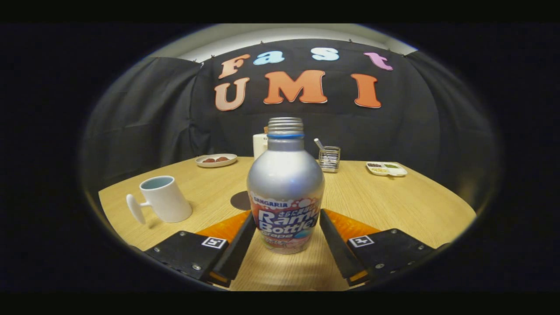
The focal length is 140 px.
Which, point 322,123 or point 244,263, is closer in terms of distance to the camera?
point 244,263

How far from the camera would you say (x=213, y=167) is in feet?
1.644

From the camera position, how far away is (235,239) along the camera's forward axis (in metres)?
0.086

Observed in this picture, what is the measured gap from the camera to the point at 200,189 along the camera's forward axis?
1.025ft

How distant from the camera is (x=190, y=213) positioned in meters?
0.204

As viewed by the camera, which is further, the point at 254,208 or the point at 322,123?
the point at 322,123

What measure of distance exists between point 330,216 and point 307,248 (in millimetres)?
69

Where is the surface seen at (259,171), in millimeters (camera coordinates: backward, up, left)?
(-107, -7, 20)

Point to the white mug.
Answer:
(164, 199)

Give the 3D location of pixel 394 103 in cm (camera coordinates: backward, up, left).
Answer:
(-52.6, 36.1, -58.3)

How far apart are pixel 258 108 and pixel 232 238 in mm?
767

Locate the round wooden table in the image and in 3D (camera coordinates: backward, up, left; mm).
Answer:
[393, 205], at (-227, -104, -232)

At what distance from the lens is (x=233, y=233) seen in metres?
0.096

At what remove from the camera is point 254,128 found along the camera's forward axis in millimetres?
780

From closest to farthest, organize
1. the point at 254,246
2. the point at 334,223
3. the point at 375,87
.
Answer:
the point at 334,223
the point at 254,246
the point at 375,87

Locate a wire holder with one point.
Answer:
[329, 158]

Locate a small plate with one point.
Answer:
[216,160]

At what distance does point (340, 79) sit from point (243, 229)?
77.9 centimetres

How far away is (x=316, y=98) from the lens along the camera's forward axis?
2.090ft

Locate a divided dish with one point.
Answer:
(386, 169)

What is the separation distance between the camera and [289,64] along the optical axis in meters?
0.592

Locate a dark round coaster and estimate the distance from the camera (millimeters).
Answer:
[239, 200], 276 millimeters

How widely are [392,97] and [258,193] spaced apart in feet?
2.738
